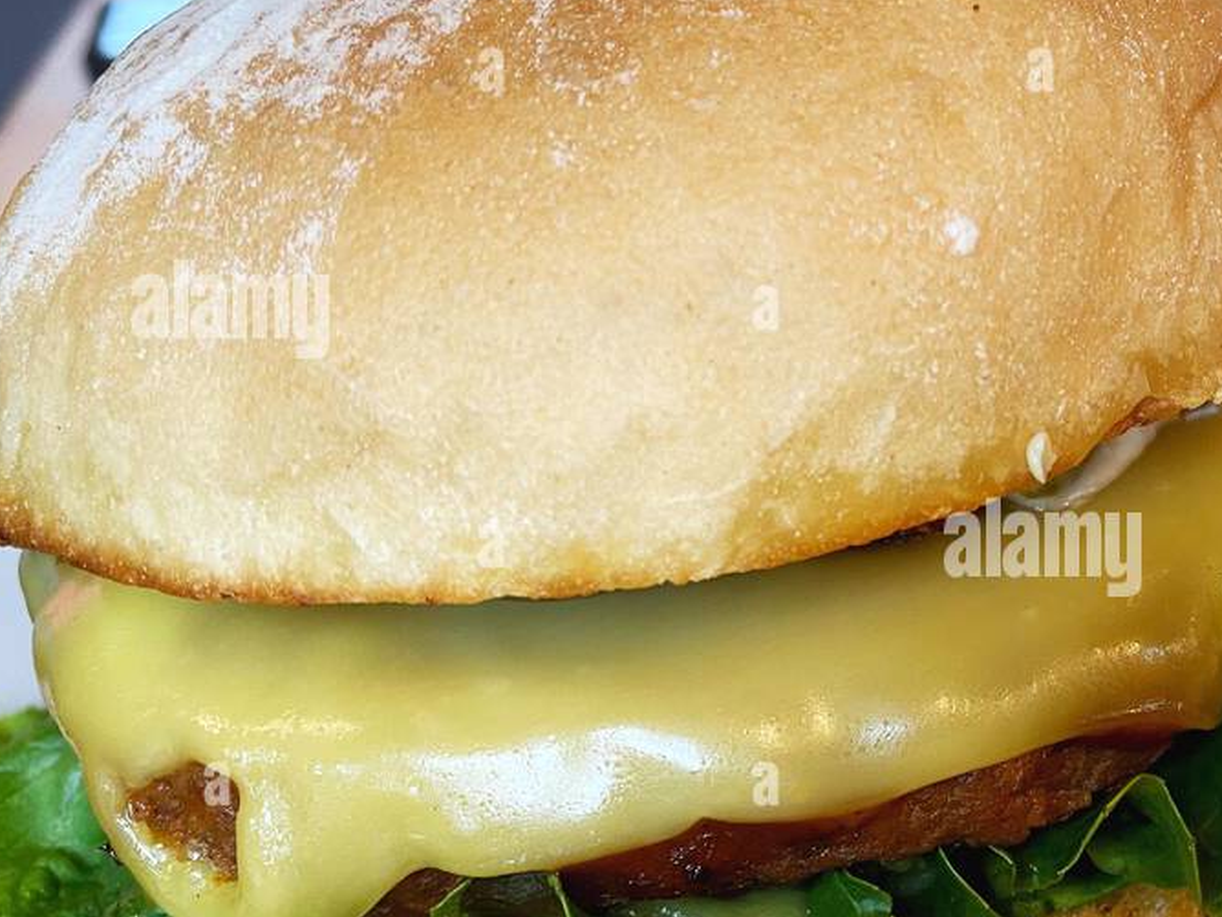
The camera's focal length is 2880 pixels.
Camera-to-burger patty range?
Its depth is about 23.8 cm.
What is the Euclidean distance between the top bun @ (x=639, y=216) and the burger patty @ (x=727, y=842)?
Straight line: 5.2 cm.
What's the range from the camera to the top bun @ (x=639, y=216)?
Estimated at 22.0 cm.
